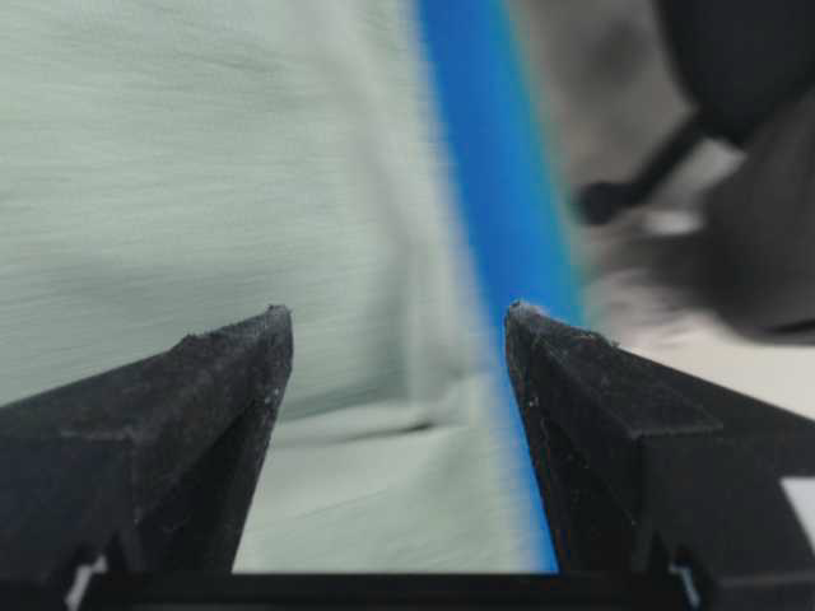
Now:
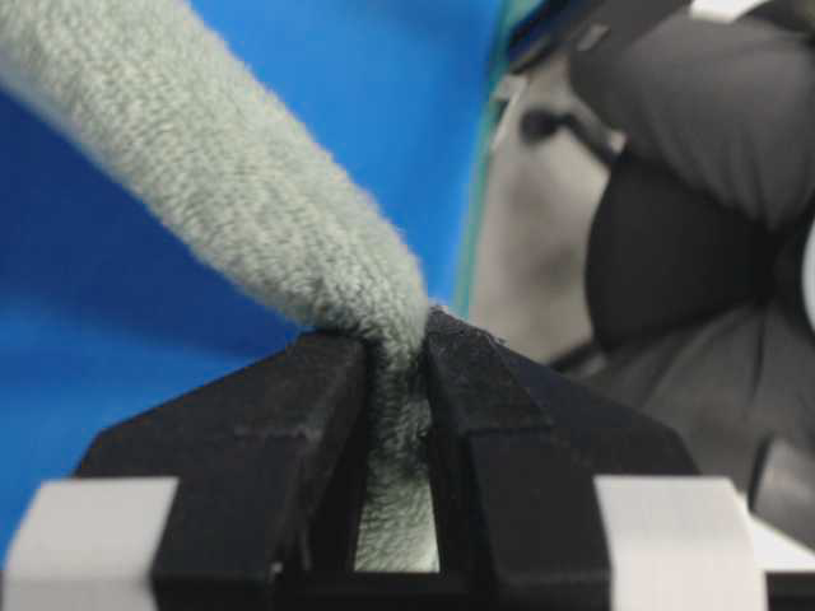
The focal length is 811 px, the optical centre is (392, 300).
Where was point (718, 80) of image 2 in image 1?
out of view
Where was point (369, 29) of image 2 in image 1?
out of view
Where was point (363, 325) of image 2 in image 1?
moved
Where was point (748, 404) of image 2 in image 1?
out of view
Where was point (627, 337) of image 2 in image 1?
[758, 111]
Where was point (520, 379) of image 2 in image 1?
on the gripper
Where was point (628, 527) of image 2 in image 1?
on the gripper
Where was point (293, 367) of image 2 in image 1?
on the gripper
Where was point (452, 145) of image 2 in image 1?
out of view
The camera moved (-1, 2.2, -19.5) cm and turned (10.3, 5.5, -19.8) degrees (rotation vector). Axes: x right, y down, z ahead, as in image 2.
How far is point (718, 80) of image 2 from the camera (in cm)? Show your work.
Match in image 1: out of view, so can't triangulate
Depth by eye ≈ 73.7 cm
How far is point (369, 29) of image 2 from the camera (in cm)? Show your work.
Match in image 1: out of view, so can't triangulate
Depth by eye ≈ 42.2 cm
